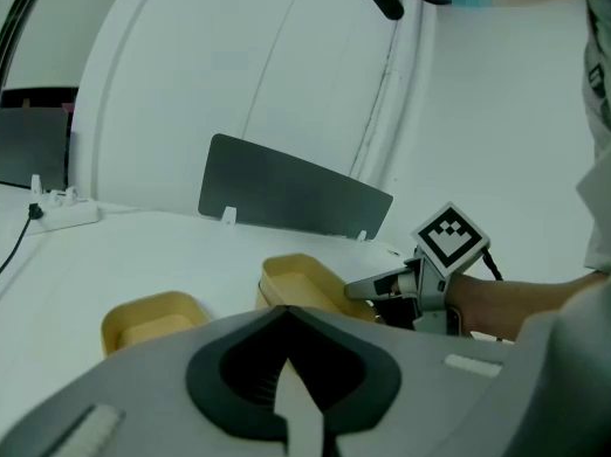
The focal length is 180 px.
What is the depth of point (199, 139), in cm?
49.9
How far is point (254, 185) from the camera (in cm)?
51.1
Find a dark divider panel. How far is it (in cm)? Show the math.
Location: (293, 189)
Opposite edges: (288, 229), (303, 161)
Apparent span = sqrt((303 - 288)**2 + (229 - 161)**2) = 70 px
True span ~ 23.8 cm
Distance from the camera = focal length * true span / apparent span = 180 * 23.8 / 70 = 61.2 cm
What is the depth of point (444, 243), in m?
0.149
